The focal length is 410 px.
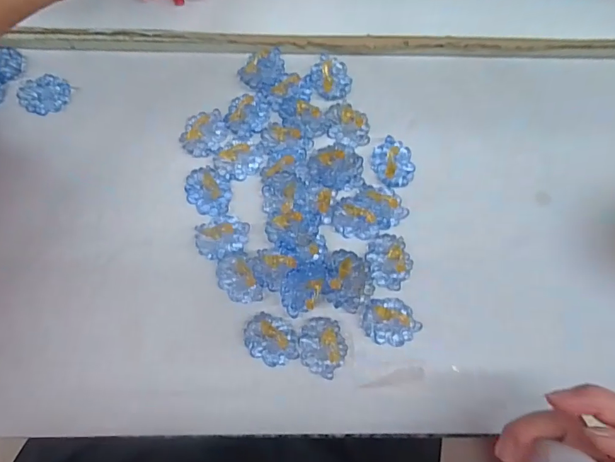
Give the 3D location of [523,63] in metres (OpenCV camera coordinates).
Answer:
(0.166, -0.131, 0.336)

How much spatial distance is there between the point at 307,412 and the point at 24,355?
0.634 feet

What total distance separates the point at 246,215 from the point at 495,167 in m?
0.192

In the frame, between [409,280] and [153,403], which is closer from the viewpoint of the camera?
[153,403]

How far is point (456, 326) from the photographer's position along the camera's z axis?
0.299 meters

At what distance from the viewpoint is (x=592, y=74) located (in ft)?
1.118

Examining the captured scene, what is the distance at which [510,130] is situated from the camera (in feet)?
1.080

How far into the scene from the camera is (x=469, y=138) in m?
0.326

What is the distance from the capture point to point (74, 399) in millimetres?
252

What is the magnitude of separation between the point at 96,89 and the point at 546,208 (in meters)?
0.352

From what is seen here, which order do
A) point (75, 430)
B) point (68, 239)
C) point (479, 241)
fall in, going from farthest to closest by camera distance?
point (479, 241)
point (68, 239)
point (75, 430)

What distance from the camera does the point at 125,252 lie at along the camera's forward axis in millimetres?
276

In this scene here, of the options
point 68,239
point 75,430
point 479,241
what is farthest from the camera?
point 479,241

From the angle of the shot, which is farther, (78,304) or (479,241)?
(479,241)

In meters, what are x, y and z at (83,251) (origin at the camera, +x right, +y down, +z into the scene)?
(-0.161, 0.014, 0.273)

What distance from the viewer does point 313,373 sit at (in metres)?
0.278

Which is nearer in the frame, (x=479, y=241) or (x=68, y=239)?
(x=68, y=239)

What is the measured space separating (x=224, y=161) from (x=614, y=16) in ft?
1.046

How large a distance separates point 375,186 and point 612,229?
0.566 feet

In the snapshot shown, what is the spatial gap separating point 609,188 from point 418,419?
22.0cm

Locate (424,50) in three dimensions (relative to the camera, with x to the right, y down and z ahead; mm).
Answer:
(87, -139, 319)

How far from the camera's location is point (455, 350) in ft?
0.971

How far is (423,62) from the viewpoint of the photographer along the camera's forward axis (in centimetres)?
32.1
